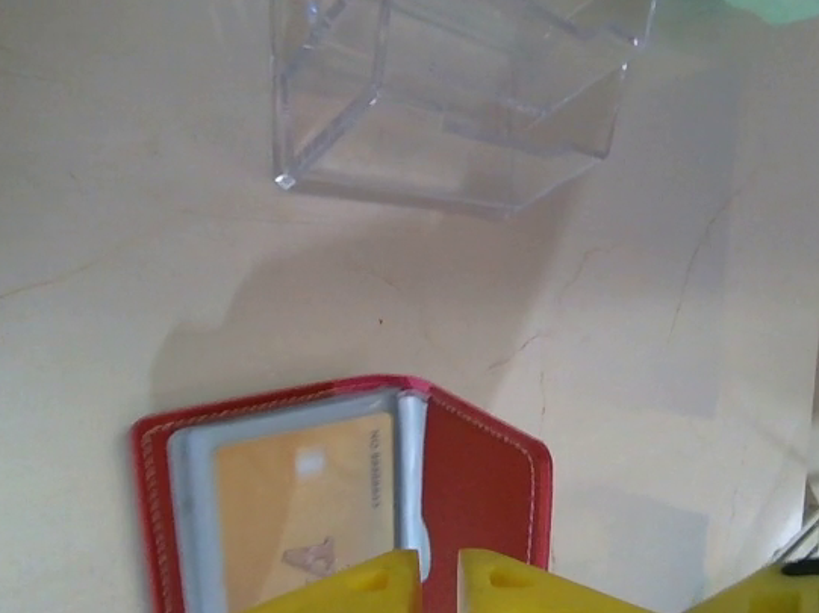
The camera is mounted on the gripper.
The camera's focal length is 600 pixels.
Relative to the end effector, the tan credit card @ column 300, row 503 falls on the left.
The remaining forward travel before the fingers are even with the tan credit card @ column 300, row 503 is 7.4 cm.
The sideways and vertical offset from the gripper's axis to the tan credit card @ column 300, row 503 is 4.1 cm to the left and 4.6 cm down.
